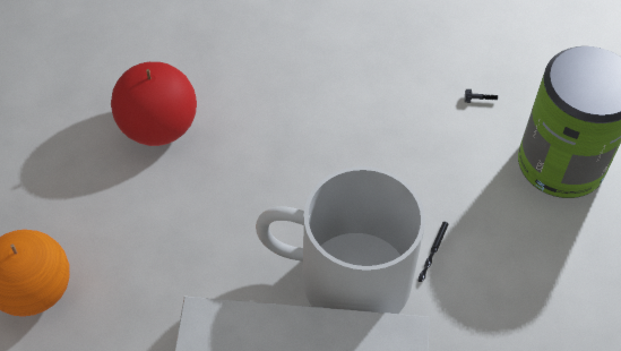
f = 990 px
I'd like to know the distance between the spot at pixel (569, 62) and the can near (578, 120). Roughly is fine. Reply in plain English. Estimated: 50 mm.
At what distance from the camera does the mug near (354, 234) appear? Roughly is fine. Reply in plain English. 782 mm, roughly.
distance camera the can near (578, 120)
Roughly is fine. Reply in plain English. Roughly 724 mm.
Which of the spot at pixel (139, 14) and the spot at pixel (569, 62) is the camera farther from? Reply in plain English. The spot at pixel (139, 14) lies farther out.
